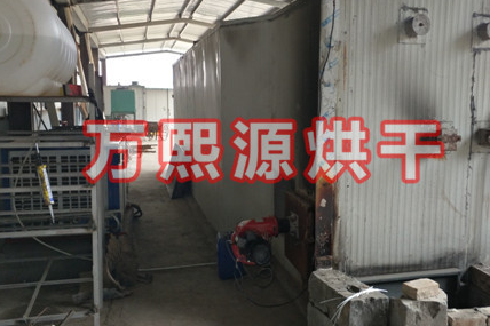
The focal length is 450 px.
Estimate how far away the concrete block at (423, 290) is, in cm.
240.1
